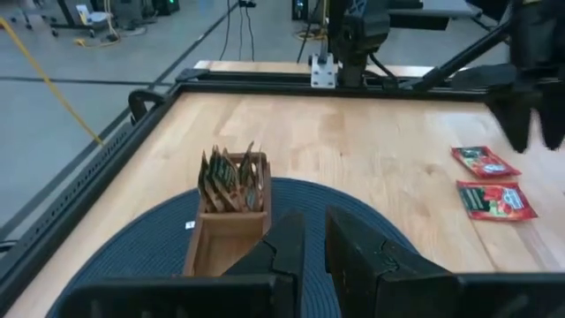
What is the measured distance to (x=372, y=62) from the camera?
623 millimetres

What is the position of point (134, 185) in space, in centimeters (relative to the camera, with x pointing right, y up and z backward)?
(-21.3, -3.4, -40.4)

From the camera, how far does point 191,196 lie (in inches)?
15.10

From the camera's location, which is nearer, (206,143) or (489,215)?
(489,215)

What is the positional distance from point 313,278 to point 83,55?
379.2 centimetres

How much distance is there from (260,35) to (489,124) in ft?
11.061

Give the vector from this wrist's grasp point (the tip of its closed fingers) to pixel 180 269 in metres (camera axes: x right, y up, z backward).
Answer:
(-0.121, -0.096, -0.194)

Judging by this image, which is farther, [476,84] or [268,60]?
[268,60]

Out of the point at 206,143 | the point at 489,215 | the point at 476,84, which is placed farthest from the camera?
the point at 206,143

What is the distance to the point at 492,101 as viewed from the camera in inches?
12.57

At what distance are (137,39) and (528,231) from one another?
160.84 inches

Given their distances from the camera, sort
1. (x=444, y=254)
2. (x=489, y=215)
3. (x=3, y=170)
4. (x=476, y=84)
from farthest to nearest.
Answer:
(x=3, y=170)
(x=489, y=215)
(x=444, y=254)
(x=476, y=84)

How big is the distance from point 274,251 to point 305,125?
0.455m

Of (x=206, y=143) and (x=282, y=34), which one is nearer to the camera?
(x=206, y=143)

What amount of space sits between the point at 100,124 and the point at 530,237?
2411 millimetres

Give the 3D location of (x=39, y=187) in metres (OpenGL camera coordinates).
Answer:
(-1.381, -0.146, -1.591)

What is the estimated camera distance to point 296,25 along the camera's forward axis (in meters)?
3.755

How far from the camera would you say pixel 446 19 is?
0.868 meters

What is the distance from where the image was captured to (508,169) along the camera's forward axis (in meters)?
0.404

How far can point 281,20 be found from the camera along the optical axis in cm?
390.0

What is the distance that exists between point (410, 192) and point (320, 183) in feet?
0.396

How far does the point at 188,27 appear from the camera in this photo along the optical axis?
378.0 cm

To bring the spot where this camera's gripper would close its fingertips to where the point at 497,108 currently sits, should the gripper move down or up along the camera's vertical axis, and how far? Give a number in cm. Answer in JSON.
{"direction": "up", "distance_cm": 7.9}

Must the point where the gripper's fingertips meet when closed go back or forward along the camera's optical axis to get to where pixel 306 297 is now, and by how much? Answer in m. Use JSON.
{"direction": "forward", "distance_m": 0.171}

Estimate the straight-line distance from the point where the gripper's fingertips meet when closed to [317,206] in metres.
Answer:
0.264

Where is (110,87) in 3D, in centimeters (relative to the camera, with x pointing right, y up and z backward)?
(-154.4, 66.4, -251.8)

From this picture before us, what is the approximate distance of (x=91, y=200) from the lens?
1.230 ft
